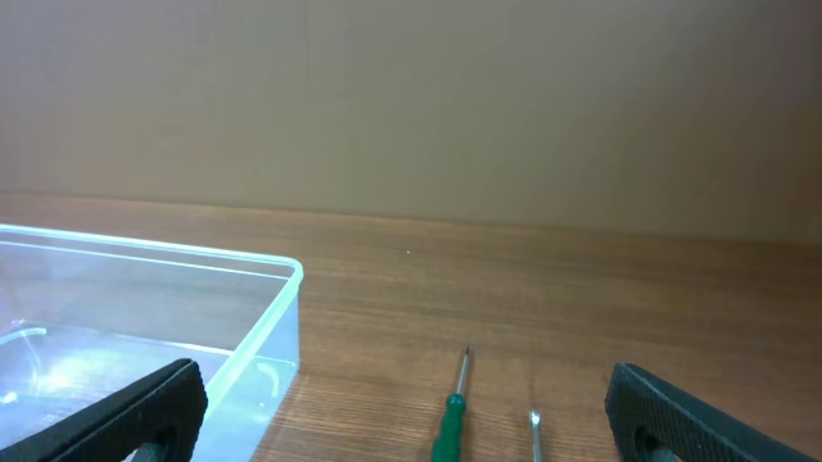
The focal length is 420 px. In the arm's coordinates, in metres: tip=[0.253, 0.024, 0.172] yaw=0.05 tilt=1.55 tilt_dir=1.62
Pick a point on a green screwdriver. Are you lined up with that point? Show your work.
Green screwdriver: pixel (446, 443)
Spot straight below the gripper: below the image
Error right in the image ~ 0.031 m
Error up in the image ~ 0.122 m
Image right, in the arm's axes = (cos(yaw), sin(yaw)) = (cos(0.05), sin(0.05)) = (0.999, 0.050)
Image up, in the arm's axes = (-sin(yaw), cos(yaw)) = (-0.050, 0.999)
Move = error right * image right + error up * image up = 0.031 * (0.999, 0.050) + 0.122 * (-0.050, 0.999) = (0.025, 0.123) m
Goal = tip + move = (0.253, 0.024) + (0.025, 0.123) = (0.278, 0.147) m
Distance to move = sqrt(0.025**2 + 0.123**2) = 0.126 m
Lined up (within 0.02 m)? 0.126 >= 0.02, so no
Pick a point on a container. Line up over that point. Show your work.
Container: pixel (118, 303)
Spot straight below the gripper: below the image
Error right in the image ~ -0.252 m
Error up in the image ~ 0.230 m
Image right, in the arm's axes = (cos(yaw), sin(yaw)) = (cos(0.05), sin(0.05)) = (0.999, 0.050)
Image up, in the arm's axes = (-sin(yaw), cos(yaw)) = (-0.050, 0.999)
Move = error right * image right + error up * image up = -0.252 * (0.999, 0.050) + 0.230 * (-0.050, 0.999) = (-0.263, 0.217) m
Goal = tip + move = (0.253, 0.024) + (-0.263, 0.217) = (-0.010, 0.241) m
Distance to move = sqrt((-0.263)**2 + 0.217**2) = 0.341 m
Already lined up (within 0.02 m)? 0.341 >= 0.02, so no
